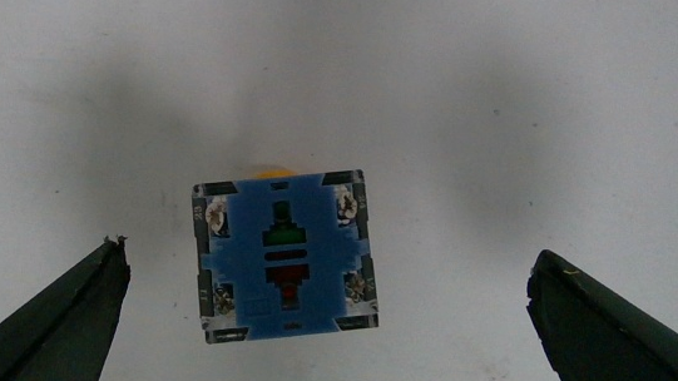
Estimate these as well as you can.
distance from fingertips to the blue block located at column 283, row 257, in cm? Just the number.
0.9
